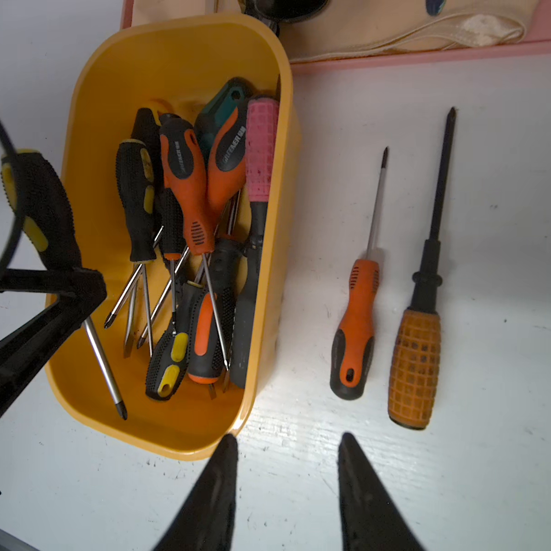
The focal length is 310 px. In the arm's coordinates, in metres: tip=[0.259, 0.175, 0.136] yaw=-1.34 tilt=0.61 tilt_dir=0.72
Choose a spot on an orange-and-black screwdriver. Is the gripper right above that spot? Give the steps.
Orange-and-black screwdriver: at (418, 343)
Going straight down, the gripper lands at: (335, 373)
Error right in the image ≈ 0.048 m
Error up in the image ≈ 0.020 m
Image right, in the arm's axes = (cos(yaw), sin(yaw)) = (cos(-1.34), sin(-1.34)) = (0.229, -0.973)
Image up, in the arm's axes = (-sin(yaw), cos(yaw)) = (0.973, 0.229)
Move = error right × image right + error up × image up = 0.048 × (0.229, -0.973) + 0.020 × (0.973, 0.229) = (0.030, -0.042) m
Target = tip + move = (0.259, 0.175) + (0.030, -0.042) = (0.289, 0.133) m
Distance to move = √(0.030² + (-0.042)²) = 0.052 m
Lined up (within 0.02 m)? 0.052 ≥ 0.02, so no
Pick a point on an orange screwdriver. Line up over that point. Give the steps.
Orange screwdriver: at (353, 337)
Going straight down, the gripper lands at: (335, 373)
Error right in the image ≈ 0.011 m
Error up in the image ≈ 0.020 m
Image right, in the arm's axes = (cos(yaw), sin(yaw)) = (cos(-1.34), sin(-1.34)) = (0.229, -0.973)
Image up, in the arm's axes = (-sin(yaw), cos(yaw)) = (0.973, 0.229)
Move = error right × image right + error up × image up = 0.011 × (0.229, -0.973) + 0.020 × (0.973, 0.229) = (0.022, -0.006) m
Target = tip + move = (0.259, 0.175) + (0.022, -0.006) = (0.281, 0.169) m
Distance to move = √(0.022² + (-0.006)²) = 0.023 m
Lined up to begin with (within 0.02 m)? 0.023 ≥ 0.02, so no
